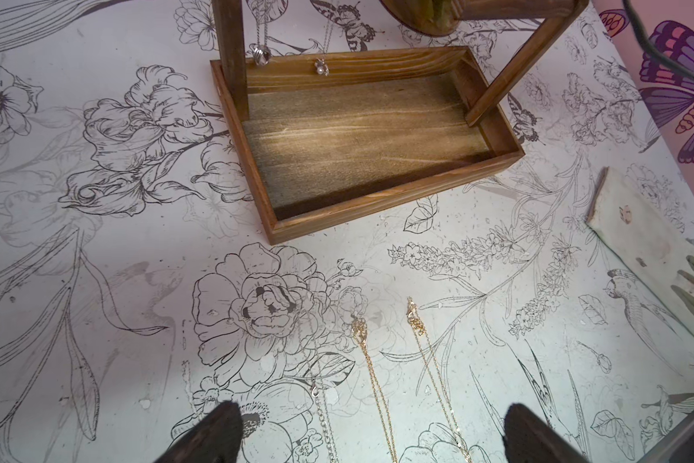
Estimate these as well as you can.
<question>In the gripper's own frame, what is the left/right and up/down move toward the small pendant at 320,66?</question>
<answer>left by 2.0 inches, then up by 4.4 inches</answer>
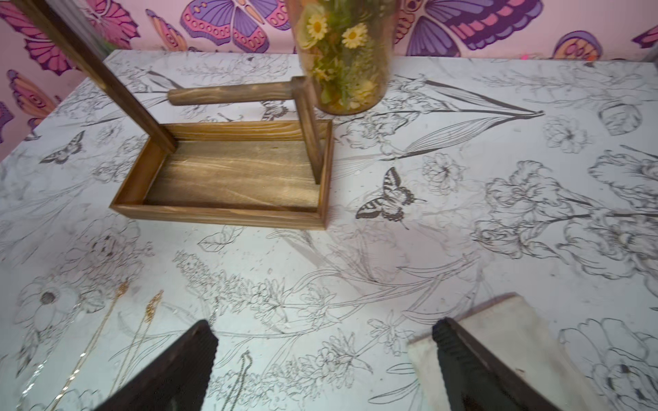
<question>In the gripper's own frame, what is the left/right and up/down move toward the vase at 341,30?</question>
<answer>right by 0.8 inches, then up by 5.3 inches</answer>
